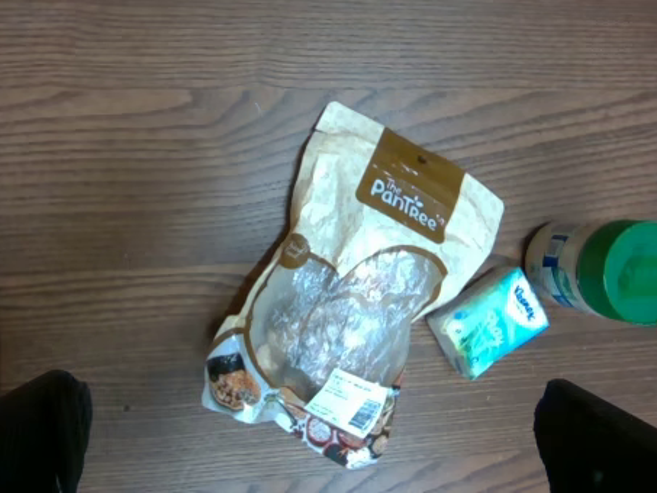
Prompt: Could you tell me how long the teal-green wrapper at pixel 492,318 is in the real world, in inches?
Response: 3.0 inches

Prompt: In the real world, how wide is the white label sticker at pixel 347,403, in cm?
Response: 4.2 centimeters

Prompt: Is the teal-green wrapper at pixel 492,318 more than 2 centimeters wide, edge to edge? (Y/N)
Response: Y

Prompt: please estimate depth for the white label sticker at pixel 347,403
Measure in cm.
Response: 30.6 centimeters

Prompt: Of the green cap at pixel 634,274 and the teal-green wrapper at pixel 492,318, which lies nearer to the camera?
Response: the green cap

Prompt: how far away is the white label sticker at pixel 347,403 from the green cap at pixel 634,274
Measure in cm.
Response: 19.6 centimeters

